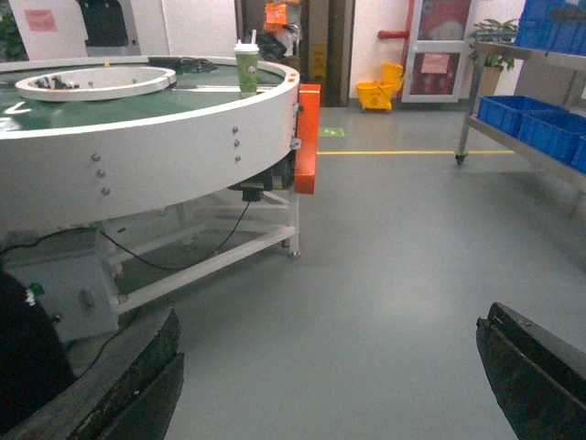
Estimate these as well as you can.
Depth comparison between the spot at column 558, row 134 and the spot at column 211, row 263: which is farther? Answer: The spot at column 558, row 134
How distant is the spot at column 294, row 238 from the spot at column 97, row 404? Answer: Roughly 1.8 m
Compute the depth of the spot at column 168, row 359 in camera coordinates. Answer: Roughly 0.1 m
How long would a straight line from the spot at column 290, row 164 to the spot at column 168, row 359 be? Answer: Roughly 1.4 m
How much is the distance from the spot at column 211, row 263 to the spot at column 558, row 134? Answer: Roughly 1.9 m
